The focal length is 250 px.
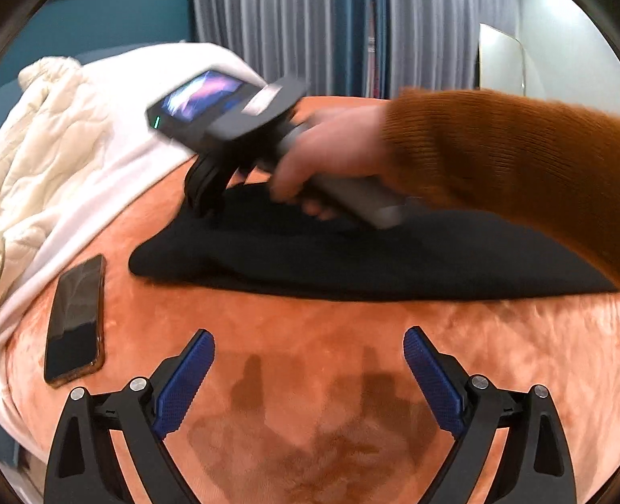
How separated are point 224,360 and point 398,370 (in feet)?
0.37

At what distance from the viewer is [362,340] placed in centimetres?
15.7

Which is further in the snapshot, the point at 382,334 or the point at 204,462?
the point at 382,334

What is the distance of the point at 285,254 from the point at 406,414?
146mm

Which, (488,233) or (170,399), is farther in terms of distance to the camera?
(488,233)

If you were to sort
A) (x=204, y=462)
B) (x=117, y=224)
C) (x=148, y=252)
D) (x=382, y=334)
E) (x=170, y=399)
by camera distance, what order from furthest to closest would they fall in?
(x=117, y=224) → (x=148, y=252) → (x=382, y=334) → (x=204, y=462) → (x=170, y=399)

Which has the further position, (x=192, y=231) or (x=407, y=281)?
(x=192, y=231)

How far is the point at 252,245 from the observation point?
203 mm

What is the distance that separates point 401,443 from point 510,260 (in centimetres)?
19.7

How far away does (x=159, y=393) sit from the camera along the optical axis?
6.1cm

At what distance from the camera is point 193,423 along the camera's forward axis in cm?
10.9

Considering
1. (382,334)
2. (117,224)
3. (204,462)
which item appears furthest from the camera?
(117,224)

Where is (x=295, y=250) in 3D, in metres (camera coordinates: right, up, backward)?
(-0.012, 0.001, -0.201)

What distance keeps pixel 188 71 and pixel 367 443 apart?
0.84 metres

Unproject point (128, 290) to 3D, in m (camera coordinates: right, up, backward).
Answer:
(-0.177, -0.036, -0.193)

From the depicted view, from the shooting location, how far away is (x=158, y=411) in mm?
55

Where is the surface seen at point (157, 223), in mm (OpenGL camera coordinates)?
(-204, 41, -286)

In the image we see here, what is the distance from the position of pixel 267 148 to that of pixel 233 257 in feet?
0.30

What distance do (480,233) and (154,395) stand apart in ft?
0.93

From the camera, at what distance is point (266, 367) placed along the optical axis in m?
0.14

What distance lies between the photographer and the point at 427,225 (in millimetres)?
222

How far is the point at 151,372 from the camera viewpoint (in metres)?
0.13

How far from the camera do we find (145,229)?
277 mm
